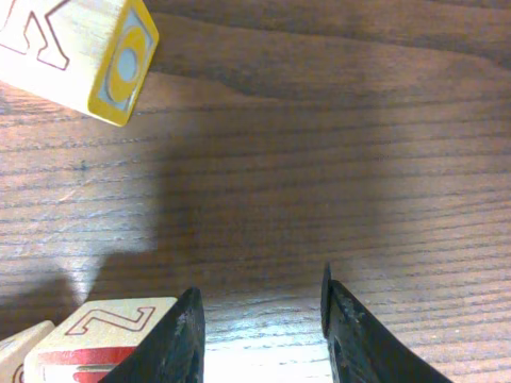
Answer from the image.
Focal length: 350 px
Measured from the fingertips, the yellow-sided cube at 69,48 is eight centimetres away.
